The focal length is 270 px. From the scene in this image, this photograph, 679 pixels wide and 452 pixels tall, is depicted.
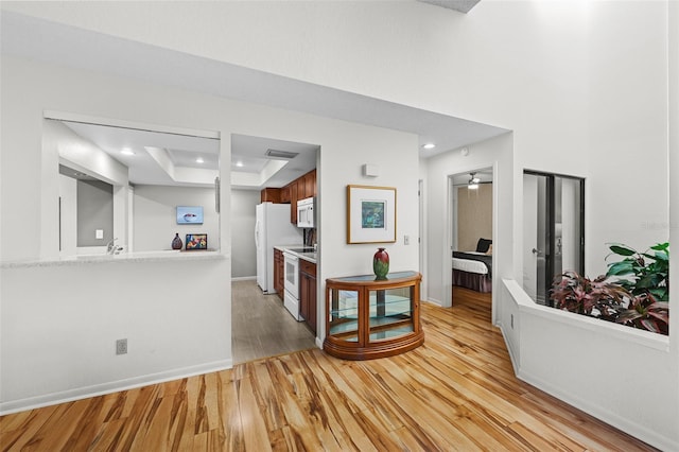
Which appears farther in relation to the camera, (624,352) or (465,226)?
(465,226)

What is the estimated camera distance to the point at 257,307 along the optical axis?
430 cm

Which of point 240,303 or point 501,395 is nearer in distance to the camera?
point 501,395

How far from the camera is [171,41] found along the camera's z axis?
1.76 metres

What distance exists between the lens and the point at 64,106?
2.01 m

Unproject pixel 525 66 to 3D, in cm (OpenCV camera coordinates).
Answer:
(221, -190, 327)

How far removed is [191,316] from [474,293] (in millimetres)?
4631

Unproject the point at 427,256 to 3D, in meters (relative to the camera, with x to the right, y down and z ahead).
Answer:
(1.41, 0.49, 4.42)

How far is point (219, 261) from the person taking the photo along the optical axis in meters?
2.46

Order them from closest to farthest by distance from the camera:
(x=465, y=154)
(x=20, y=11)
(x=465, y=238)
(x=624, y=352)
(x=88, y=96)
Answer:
(x=20, y=11) < (x=624, y=352) < (x=88, y=96) < (x=465, y=154) < (x=465, y=238)

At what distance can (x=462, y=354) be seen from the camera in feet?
8.90

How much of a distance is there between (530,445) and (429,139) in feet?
10.1

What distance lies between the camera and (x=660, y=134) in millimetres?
3330

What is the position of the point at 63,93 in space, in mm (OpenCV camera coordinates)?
(-2011, -961, 2000)

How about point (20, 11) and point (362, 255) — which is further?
point (362, 255)

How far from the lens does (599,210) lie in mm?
3830

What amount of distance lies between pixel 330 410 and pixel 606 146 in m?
4.71

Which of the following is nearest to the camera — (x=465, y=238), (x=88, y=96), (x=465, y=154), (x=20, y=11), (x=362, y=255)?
(x=20, y=11)

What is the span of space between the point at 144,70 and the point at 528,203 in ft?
13.9

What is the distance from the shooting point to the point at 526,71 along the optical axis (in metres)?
3.28

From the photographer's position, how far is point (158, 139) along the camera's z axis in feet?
7.73

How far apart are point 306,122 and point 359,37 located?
0.87m

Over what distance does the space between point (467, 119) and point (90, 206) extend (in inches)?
140
